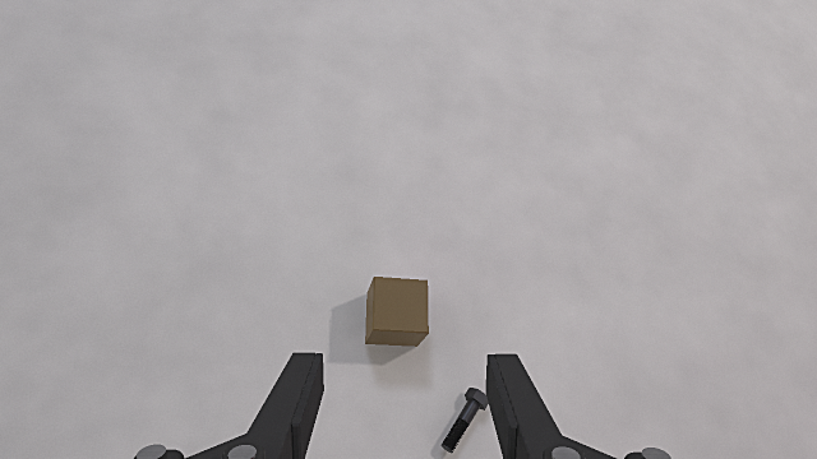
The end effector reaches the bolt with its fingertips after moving 3.3 centimeters right, 11.0 centimeters down and 15.4 centimeters forward.
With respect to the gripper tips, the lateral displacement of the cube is 0.5 centimeters left.
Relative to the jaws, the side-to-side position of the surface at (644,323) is 16.0 centimeters right.
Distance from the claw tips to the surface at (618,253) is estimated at 29.7 centimeters.
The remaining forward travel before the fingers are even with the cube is 16.5 centimeters.
